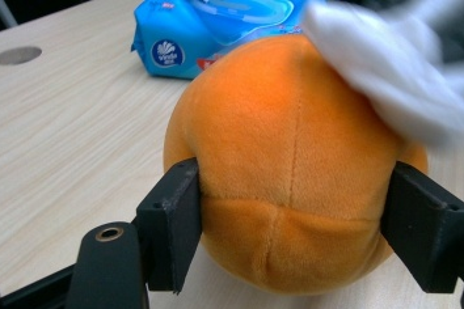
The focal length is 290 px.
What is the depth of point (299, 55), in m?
0.083
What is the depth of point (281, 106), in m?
0.079
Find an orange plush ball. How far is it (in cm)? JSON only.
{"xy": [286, 136], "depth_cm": 7.9}
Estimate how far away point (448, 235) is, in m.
0.065
